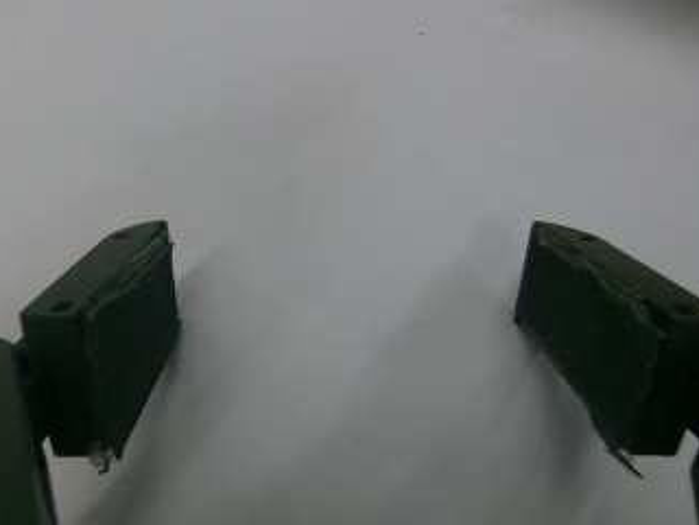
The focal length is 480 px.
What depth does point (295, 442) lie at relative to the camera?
3.67 inches

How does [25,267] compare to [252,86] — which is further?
[252,86]

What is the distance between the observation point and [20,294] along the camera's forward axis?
9.3 centimetres

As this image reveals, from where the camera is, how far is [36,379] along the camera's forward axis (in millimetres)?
61

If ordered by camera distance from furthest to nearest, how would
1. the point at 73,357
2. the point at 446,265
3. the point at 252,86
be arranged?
the point at 252,86 > the point at 446,265 > the point at 73,357

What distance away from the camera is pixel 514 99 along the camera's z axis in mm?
127

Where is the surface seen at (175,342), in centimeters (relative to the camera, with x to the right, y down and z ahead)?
(-3.6, 1.6, 9.6)

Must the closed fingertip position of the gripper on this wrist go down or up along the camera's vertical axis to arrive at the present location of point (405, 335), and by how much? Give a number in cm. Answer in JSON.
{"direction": "down", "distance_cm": 2.0}

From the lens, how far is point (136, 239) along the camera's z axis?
0.084 meters

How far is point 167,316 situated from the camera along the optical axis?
8.6 cm

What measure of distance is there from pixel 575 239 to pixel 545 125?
0.159ft

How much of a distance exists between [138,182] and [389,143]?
60mm

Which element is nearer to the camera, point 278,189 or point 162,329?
point 162,329

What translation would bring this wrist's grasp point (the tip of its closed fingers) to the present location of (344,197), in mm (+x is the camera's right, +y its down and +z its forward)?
(1, -11, 10)

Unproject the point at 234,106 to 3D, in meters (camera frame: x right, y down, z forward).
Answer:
(-0.032, -0.043, 0.129)

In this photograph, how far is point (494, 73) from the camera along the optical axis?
132 millimetres

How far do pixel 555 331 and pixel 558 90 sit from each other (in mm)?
79

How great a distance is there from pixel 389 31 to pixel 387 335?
94mm

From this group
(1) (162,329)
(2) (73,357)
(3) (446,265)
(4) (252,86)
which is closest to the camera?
(2) (73,357)

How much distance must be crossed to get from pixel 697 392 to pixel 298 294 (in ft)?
0.236

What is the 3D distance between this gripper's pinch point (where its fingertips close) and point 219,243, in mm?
28

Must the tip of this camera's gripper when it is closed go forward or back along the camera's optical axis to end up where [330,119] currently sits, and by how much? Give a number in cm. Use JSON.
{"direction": "forward", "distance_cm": 2.1}

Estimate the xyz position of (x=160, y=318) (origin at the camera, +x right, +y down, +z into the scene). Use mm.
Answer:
(-34, 10, 83)

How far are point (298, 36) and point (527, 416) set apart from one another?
0.121 meters

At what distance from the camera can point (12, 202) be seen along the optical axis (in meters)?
0.102

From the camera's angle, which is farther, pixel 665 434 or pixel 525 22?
pixel 525 22

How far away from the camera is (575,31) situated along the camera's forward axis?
0.144 metres
